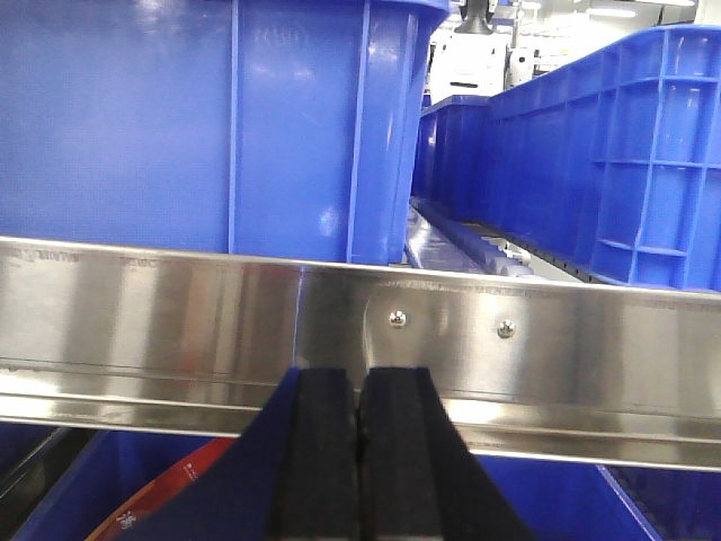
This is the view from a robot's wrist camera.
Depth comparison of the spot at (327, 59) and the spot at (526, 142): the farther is the spot at (526, 142).
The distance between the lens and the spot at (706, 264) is 33.5 cm.
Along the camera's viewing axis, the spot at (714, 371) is 29.1 cm out.
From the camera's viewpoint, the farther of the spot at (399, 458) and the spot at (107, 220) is the spot at (107, 220).
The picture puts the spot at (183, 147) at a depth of 29.9 cm.
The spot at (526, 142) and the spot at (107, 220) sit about 39.9 cm from each other.
